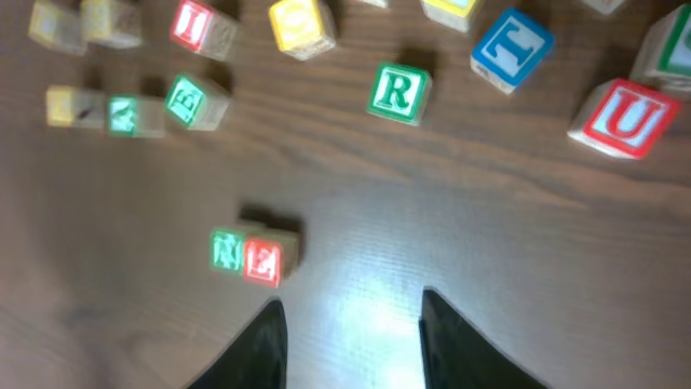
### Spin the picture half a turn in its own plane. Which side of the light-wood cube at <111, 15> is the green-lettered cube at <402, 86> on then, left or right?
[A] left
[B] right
A

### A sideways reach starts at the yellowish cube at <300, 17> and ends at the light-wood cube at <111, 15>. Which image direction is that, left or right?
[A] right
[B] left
B

